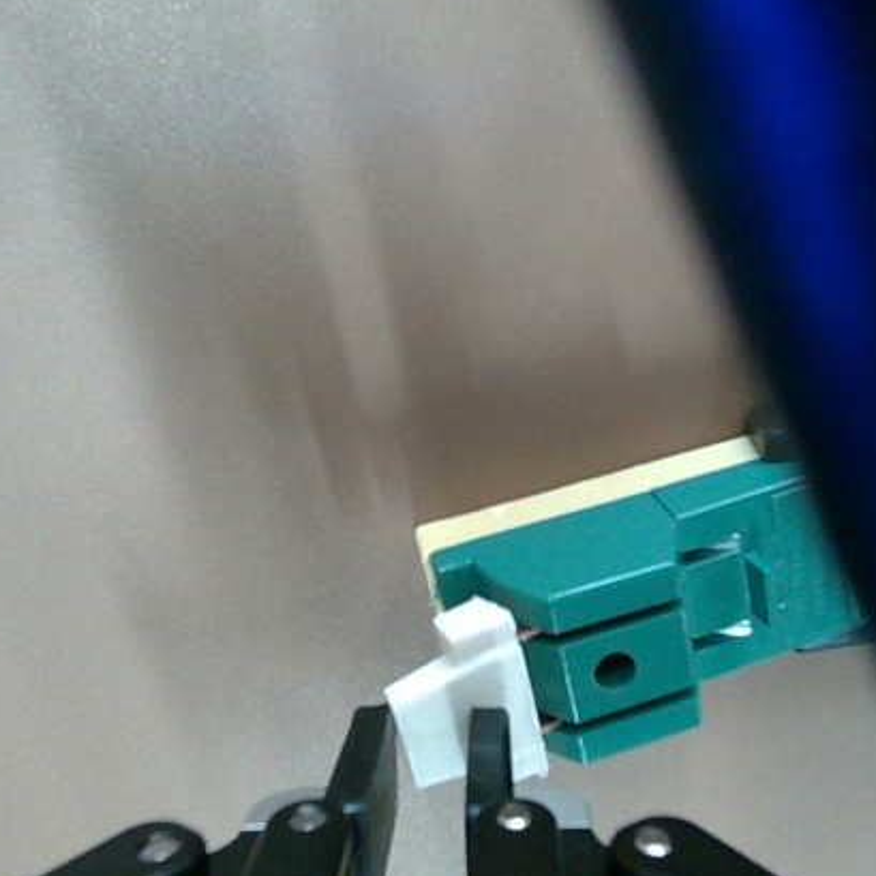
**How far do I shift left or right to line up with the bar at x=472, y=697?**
0.8 centimeters to the right.

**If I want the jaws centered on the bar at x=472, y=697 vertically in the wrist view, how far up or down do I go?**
1.6 centimeters up.

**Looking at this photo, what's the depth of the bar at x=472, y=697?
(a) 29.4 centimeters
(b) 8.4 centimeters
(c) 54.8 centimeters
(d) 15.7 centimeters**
d

